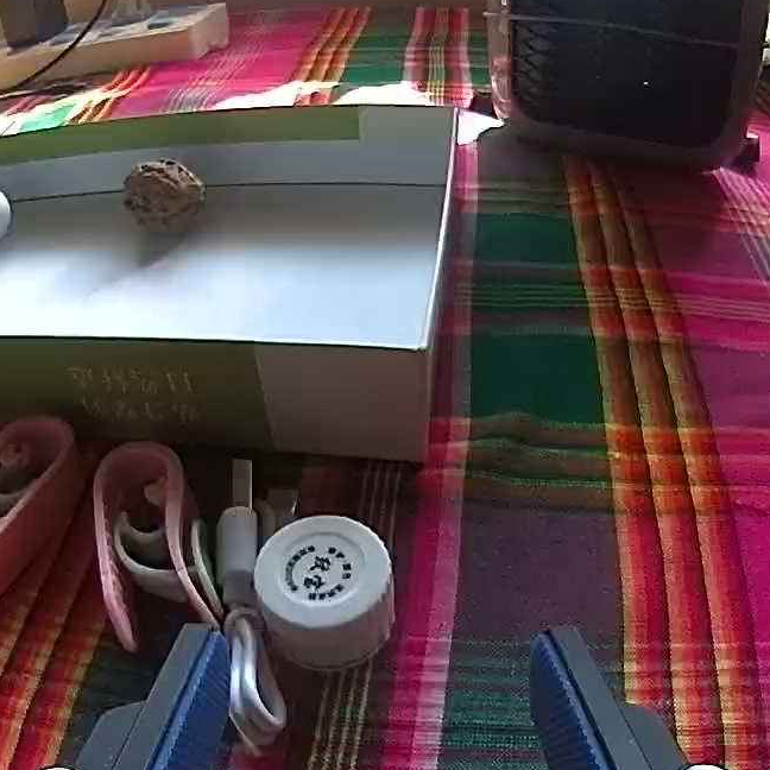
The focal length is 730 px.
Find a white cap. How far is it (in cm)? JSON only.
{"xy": [322, 578], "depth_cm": 13.7}
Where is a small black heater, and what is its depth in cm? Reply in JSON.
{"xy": [635, 19], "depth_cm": 23.5}
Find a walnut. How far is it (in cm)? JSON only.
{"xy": [165, 185], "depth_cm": 23.9}
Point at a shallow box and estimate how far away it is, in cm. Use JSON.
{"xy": [332, 387], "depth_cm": 16.1}
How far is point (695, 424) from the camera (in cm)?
18.3
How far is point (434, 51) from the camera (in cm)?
41.8
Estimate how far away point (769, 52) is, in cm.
34.5
